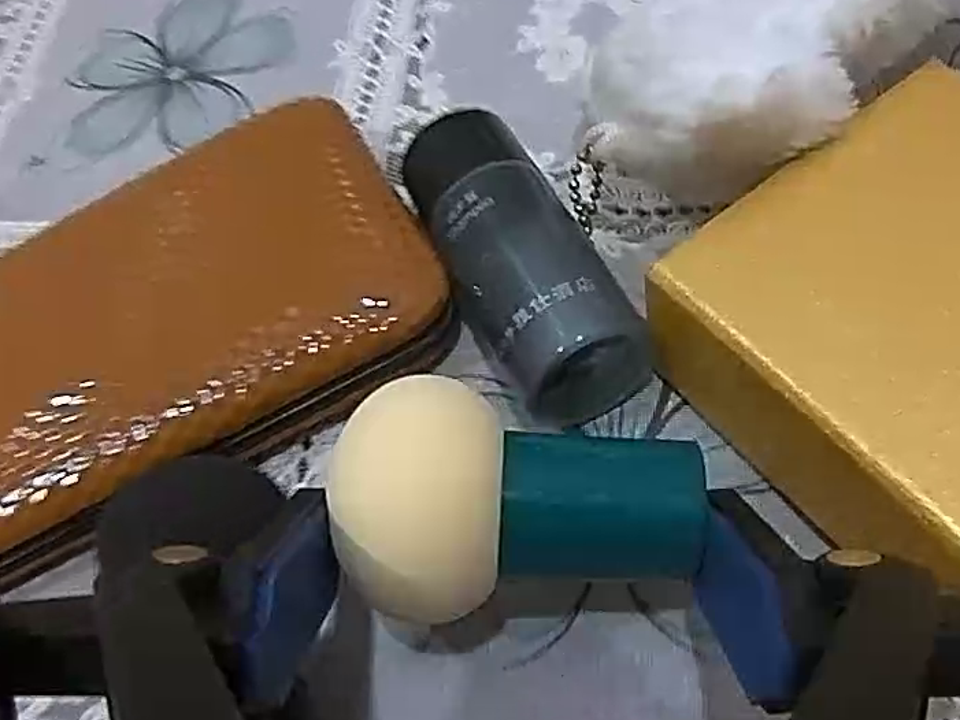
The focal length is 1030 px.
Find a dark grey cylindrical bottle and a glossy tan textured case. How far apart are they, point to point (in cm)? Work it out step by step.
Dark grey cylindrical bottle: pixel (529, 285), depth ≈ 18.7 cm
Glossy tan textured case: pixel (125, 333), depth ≈ 20.3 cm
Gap in the image plane ≈ 8.5 cm
Depth gap = 20.3 - 18.7 = 1.6 cm
Distance = √(gap in the image plane² + depth gap²) = √(8.5² + 1.6²) = 8.6 cm
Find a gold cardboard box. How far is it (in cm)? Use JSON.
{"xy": [948, 311], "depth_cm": 16.3}
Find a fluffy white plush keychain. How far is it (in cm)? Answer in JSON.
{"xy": [751, 66], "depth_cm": 18.0}
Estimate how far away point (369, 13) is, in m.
0.288
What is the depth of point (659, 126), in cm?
18.6
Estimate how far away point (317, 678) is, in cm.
16.7
